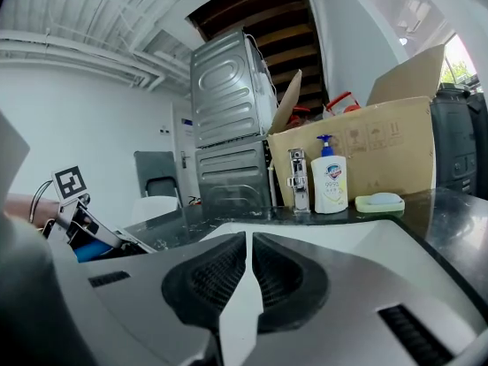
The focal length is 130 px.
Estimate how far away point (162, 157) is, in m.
1.876
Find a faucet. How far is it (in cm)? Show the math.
Pixel: (298, 179)
Edge pixels: (295, 148), (300, 211)
Size in pixels = √((300 − 295)² + (211 − 148)²) = 63 px
Real size ≈ 17.5 cm
Depth = focal length × real size ÷ size in pixels = 130 × 17.5 ÷ 63 = 36.1 cm
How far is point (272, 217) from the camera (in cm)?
35.8
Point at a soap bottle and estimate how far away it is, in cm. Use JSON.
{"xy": [330, 182], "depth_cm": 30.1}
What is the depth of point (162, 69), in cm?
164.5
